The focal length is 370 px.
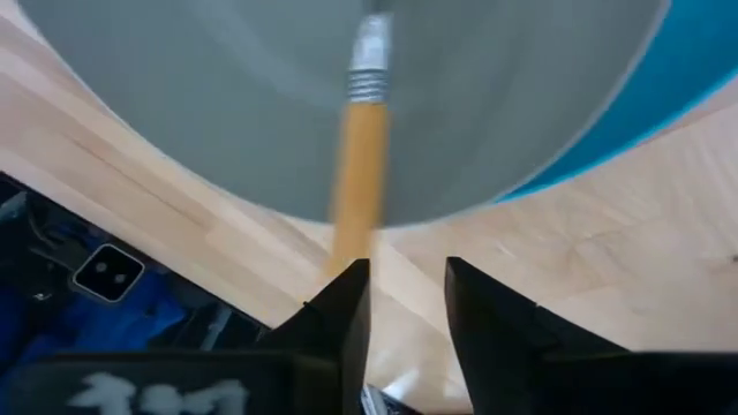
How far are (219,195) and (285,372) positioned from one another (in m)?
0.246

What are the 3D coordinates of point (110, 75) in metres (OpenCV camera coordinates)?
(-0.089, -0.046, 0.126)

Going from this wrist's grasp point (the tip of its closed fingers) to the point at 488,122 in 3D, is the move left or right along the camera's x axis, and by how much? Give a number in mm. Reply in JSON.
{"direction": "right", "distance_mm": 25}

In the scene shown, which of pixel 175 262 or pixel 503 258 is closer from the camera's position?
pixel 503 258

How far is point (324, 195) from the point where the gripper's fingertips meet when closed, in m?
0.049

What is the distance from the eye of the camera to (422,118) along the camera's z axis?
0.132 m

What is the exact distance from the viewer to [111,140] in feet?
0.800

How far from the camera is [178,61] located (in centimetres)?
14.1

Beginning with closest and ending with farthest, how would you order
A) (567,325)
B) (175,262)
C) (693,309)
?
(567,325), (693,309), (175,262)

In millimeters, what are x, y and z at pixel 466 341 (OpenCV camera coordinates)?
(22, 31, 86)

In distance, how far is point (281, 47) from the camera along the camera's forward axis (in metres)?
0.155

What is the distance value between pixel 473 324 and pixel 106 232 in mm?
376

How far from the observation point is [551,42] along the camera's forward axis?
9.8 centimetres

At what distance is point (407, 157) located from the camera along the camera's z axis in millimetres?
131

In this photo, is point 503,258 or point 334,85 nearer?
point 334,85

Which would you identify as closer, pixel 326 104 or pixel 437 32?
pixel 437 32

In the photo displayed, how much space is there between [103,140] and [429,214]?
239mm

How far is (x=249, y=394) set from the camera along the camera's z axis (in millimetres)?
35

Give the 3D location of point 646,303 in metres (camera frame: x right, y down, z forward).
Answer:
(0.182, 0.062, 0.244)

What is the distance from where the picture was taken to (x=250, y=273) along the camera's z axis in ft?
1.089

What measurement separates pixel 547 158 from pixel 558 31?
0.033m

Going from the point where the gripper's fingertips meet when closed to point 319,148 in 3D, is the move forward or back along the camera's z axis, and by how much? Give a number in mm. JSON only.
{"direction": "forward", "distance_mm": 41}

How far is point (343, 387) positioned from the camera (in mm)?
61

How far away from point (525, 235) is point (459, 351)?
0.150 metres

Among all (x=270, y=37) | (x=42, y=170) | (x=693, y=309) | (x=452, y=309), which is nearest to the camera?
(x=452, y=309)

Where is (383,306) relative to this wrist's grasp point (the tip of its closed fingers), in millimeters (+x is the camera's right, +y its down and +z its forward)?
(0, 64, 211)

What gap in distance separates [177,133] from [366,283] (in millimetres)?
98
